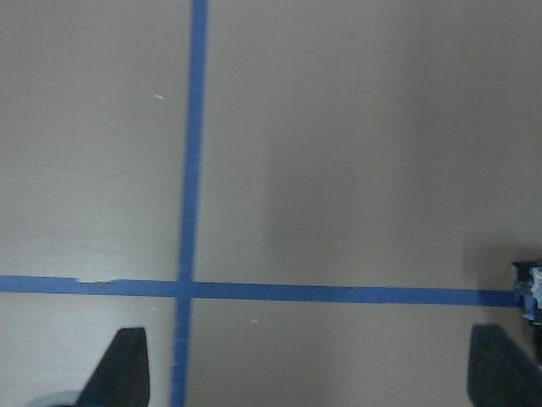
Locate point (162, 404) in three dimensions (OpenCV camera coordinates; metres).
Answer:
(-0.065, 0.121, 0.320)

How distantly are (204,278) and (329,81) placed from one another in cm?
14.0

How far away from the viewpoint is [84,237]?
0.318m

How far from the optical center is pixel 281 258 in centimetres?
32.2

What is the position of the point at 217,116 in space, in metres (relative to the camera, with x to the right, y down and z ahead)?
(-0.032, -0.052, 0.320)

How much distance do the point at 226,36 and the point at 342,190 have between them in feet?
0.377

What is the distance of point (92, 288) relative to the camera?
31.8 cm

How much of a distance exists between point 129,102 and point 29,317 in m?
0.141

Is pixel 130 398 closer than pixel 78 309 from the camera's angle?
Yes

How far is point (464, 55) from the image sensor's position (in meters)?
0.324

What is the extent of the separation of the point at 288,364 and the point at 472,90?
19.9cm

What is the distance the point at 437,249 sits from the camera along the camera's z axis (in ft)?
1.066

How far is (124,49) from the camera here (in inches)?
12.50

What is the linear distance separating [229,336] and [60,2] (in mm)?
222

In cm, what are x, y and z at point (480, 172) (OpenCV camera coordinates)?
(12.7, -1.9, 32.5)

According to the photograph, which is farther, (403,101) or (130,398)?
(403,101)

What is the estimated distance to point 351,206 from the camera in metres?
0.323

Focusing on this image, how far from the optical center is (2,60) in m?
0.315

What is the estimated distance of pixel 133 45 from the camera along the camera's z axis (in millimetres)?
318

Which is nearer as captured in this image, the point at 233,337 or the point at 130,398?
the point at 130,398

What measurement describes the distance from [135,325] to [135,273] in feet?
0.102
